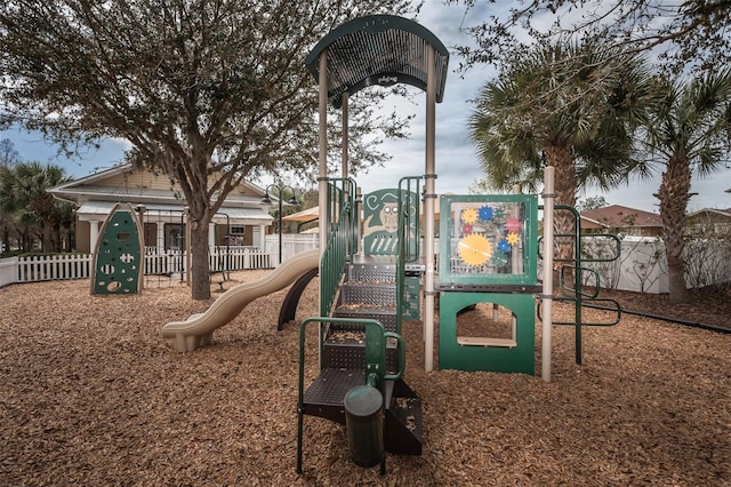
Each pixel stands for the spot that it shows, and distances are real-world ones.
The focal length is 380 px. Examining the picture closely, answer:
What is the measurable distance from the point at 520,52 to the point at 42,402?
22.8ft

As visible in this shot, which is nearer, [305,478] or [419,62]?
[305,478]

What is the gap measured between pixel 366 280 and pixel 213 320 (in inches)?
86.9

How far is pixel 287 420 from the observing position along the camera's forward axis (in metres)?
3.29

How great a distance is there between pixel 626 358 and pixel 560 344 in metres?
0.88

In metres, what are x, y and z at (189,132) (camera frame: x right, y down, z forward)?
(-3.59, -2.27, 7.72)

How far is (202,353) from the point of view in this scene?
205 inches

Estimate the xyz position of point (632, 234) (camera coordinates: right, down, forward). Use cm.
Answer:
(967, -31, 1374)

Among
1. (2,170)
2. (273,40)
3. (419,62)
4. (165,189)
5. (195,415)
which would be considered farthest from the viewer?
(2,170)

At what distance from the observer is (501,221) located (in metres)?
4.53

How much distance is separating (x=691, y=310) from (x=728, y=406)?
5.63 metres

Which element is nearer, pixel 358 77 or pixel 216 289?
pixel 358 77

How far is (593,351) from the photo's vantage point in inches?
213

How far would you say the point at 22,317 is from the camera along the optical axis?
716cm

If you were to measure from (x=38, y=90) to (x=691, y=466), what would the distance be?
946 cm

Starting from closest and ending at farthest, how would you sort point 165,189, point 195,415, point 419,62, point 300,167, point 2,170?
point 195,415 < point 419,62 < point 300,167 < point 165,189 < point 2,170

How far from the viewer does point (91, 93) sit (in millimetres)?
6430

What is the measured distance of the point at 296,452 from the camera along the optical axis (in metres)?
2.82

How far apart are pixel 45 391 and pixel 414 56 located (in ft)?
18.1

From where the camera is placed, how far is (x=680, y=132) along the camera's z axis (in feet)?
26.6

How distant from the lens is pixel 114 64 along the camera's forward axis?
254 inches

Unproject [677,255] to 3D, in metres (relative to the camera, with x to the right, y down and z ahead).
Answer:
(6.88, 0.26, 8.35)

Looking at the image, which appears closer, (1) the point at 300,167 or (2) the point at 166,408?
(2) the point at 166,408
